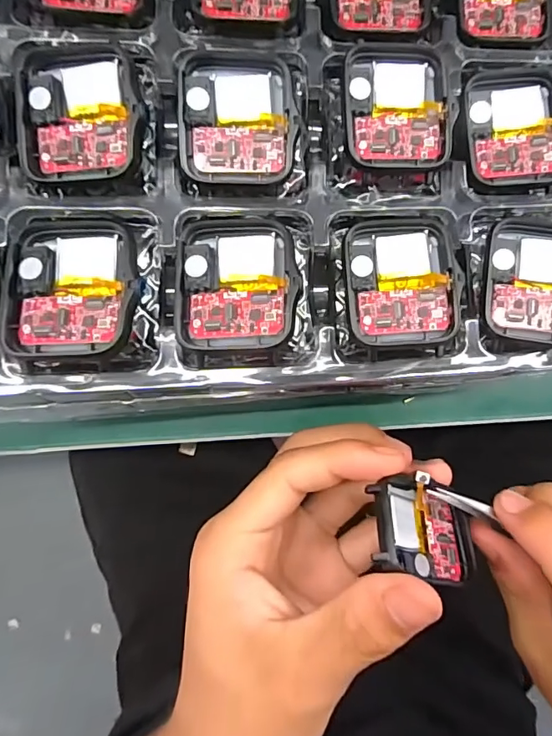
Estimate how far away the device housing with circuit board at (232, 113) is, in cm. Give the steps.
Endpoints: (239, 56), (239, 185)
Physical size ~ 4.3 cm
Size in the image = 185 - 56 = 129 px
Focal length ~ 480 px
Depth = focal length * physical size / size in the image = 480 * 4.3 / 129 = 16.0 cm
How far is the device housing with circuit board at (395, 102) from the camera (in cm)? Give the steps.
Endpoints: (397, 50), (398, 169)
Physical size ~ 4.1 cm
Size in the image = sqrt((398 - 397)**2 + (169 - 50)**2) = 119 px
Depth = focal length * physical size / size in the image = 480 * 4.1 / 119 = 16.5 cm
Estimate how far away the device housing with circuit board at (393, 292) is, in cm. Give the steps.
Endpoints: (399, 221), (399, 348)
Physical size ~ 4.2 cm
Size in the image = 348 - 221 = 127 px
Depth = focal length * physical size / size in the image = 480 * 4.2 / 127 = 15.9 cm
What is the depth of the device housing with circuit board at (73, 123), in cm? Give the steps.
Endpoints: (82, 44), (82, 182)
Physical size ~ 4.4 cm
Size in the image = 182 - 44 = 138 px
Depth = focal length * physical size / size in the image = 480 * 4.4 / 138 = 15.3 cm
